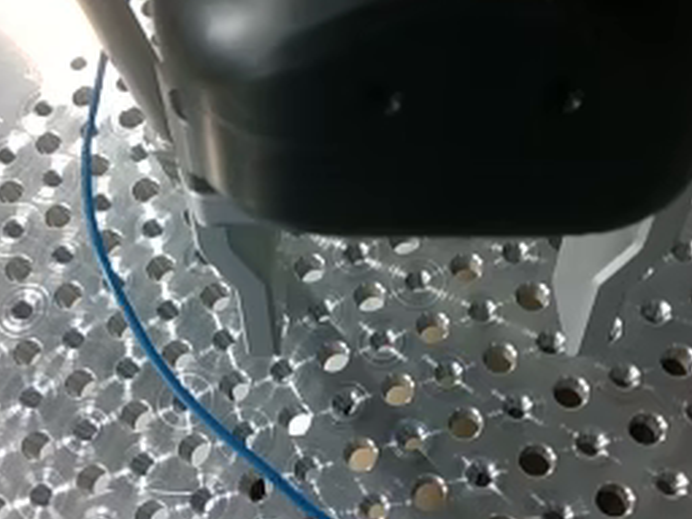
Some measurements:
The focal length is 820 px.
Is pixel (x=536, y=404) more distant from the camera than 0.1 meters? yes
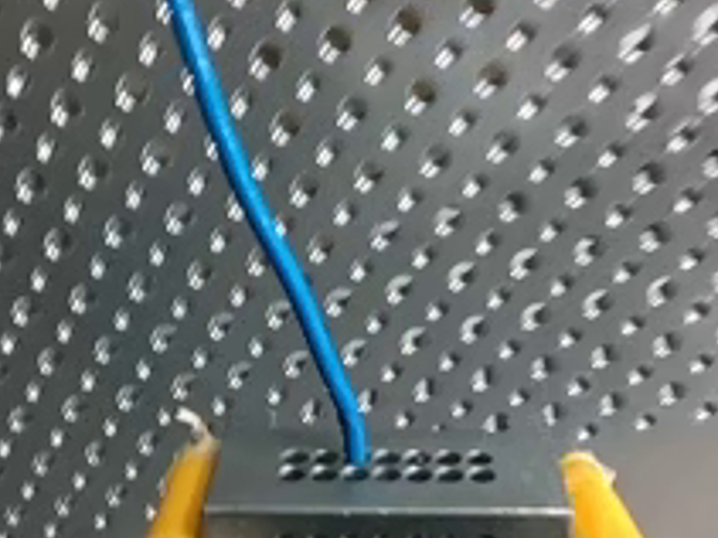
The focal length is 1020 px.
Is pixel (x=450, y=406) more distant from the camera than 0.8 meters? no
